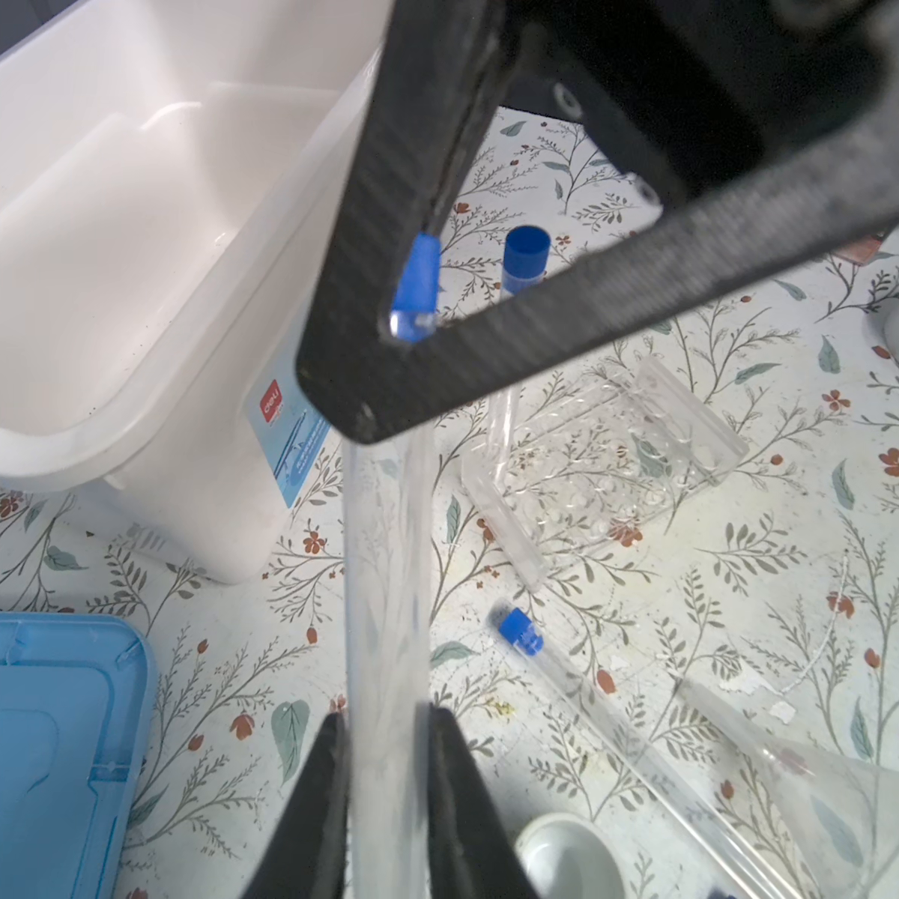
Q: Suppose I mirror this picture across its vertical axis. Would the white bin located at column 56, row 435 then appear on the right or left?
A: right
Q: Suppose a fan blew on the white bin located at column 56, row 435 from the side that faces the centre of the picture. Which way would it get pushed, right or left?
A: left
